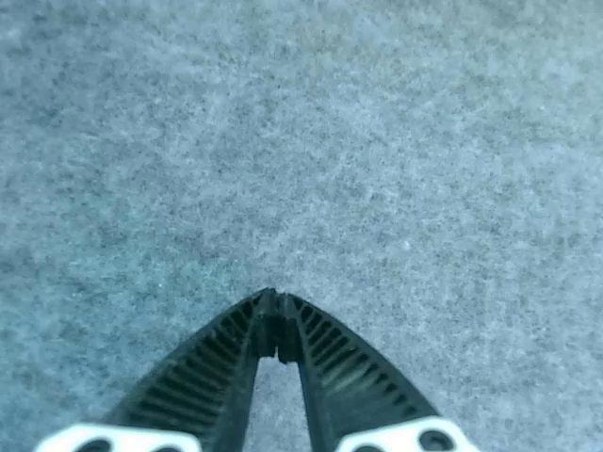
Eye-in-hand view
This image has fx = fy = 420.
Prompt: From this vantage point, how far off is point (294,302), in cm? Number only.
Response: 11.9

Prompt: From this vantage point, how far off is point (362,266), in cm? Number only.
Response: 14.8

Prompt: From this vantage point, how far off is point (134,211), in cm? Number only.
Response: 14.4

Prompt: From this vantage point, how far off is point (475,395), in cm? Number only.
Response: 14.4

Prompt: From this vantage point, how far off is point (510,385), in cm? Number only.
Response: 14.5

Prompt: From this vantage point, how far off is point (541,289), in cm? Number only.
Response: 15.4

